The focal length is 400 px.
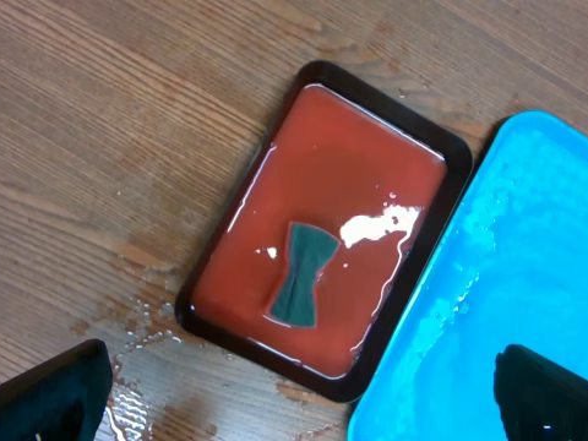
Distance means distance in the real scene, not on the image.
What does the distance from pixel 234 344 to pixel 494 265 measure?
279 mm

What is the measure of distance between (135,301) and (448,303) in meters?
0.31

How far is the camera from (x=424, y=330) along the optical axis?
1.315ft

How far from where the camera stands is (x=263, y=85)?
39.5 cm

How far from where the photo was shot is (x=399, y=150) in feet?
1.32

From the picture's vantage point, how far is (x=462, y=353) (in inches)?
15.92

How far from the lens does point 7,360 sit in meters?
0.36

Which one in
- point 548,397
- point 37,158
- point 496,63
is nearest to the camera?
point 548,397

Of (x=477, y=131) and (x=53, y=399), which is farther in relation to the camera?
(x=477, y=131)

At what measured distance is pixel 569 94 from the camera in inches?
17.04

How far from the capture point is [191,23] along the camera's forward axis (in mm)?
389

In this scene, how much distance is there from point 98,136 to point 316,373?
306 millimetres

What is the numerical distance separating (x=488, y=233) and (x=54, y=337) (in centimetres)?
43.5

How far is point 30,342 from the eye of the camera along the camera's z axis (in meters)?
0.36

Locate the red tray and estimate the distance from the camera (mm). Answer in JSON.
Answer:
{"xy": [338, 159], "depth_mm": 396}

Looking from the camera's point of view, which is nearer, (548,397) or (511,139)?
(548,397)

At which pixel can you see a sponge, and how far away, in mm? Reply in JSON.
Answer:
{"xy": [301, 276], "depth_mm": 386}

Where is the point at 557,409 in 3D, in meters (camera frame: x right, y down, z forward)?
(0.049, 0.035, 0.072)

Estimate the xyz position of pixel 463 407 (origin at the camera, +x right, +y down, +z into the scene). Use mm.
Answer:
(175, 193, 402)
